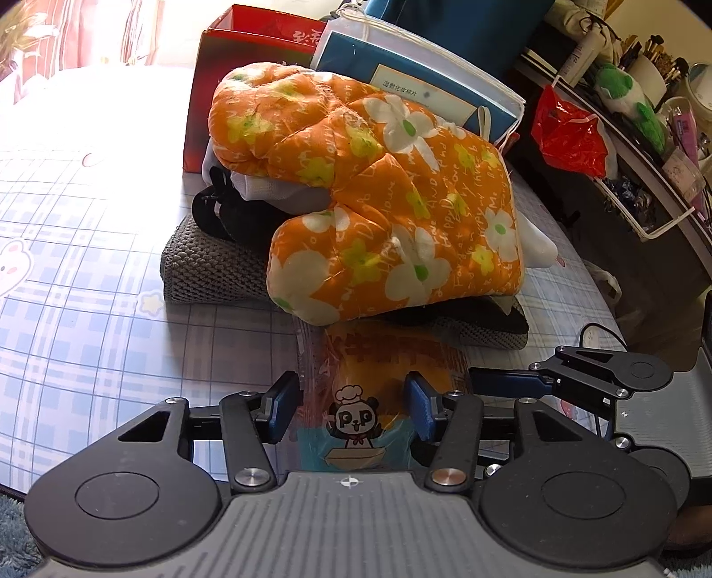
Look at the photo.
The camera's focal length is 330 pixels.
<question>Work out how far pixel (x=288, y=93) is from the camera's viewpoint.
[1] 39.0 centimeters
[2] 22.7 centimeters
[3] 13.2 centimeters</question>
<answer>[3]</answer>
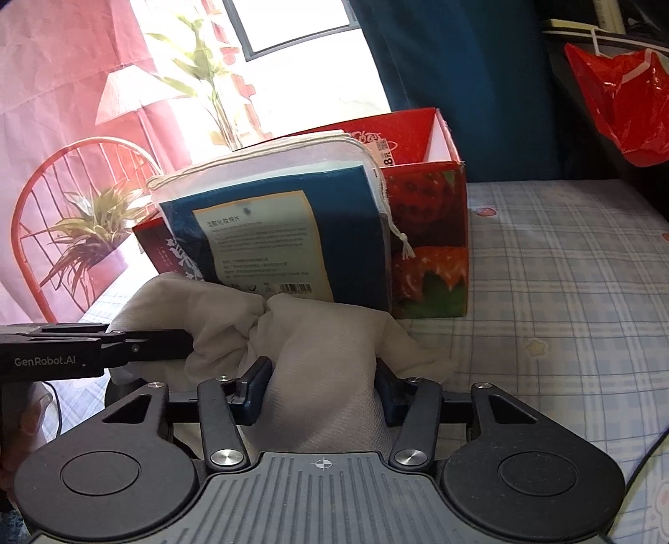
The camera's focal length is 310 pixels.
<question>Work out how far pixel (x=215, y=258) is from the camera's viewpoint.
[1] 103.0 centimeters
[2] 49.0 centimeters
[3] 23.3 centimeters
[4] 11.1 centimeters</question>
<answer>[3]</answer>
